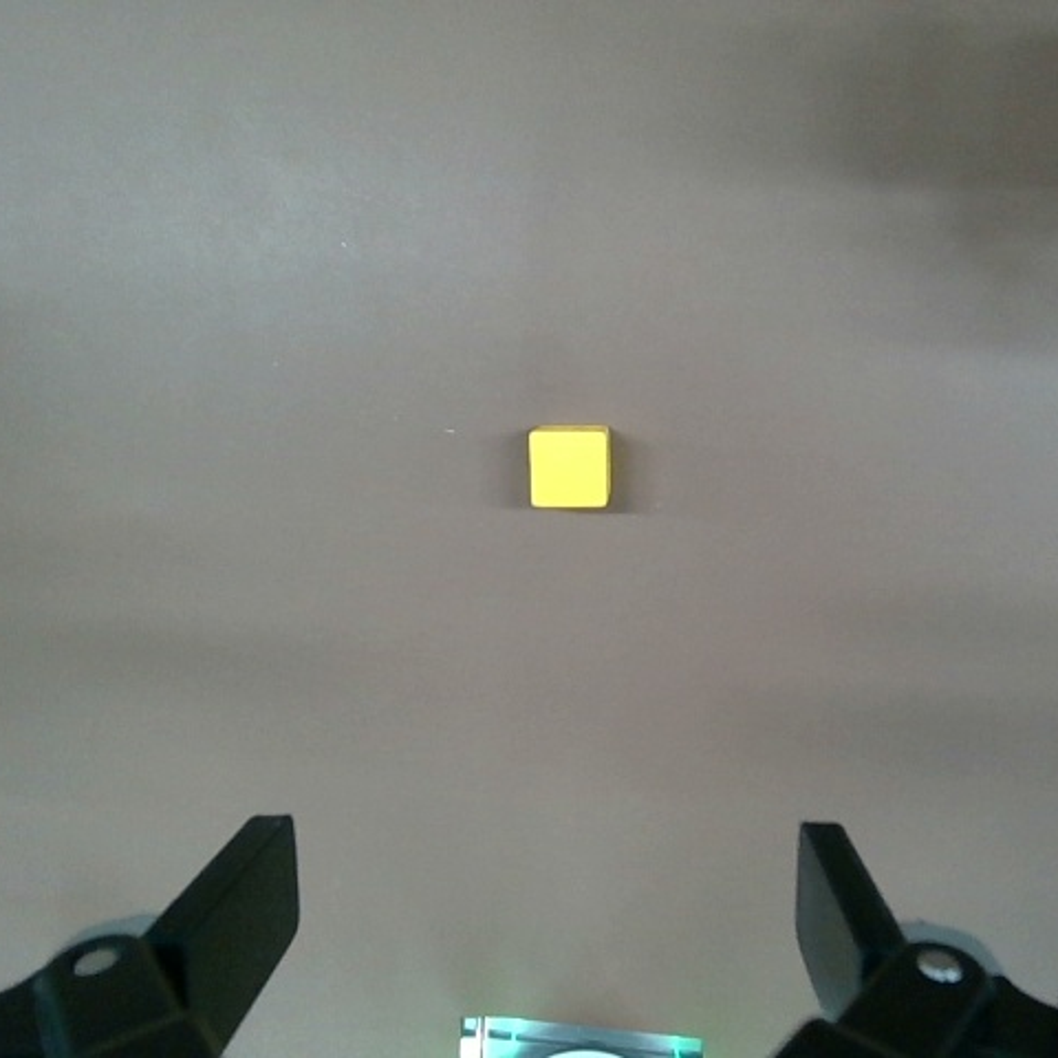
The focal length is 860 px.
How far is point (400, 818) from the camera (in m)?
0.660
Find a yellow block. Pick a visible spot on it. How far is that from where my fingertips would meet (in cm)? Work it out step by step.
Where the fingertips would meet: pixel (555, 843), depth ≈ 16.4 cm
Yellow block: pixel (569, 457), depth ≈ 55.0 cm
Forward = object depth - fingertip depth = 55.0 - 16.4 = 38.6 cm
Right of the fingertips ≈ -1.6 cm
Down from the fingertips ≈ -10.8 cm
Distance = √(forward² + right² + down²) = √(38.6² + (-1.6)² + (-10.8)²) = 40.1 cm
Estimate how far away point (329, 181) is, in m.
0.570
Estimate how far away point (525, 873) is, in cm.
66.4
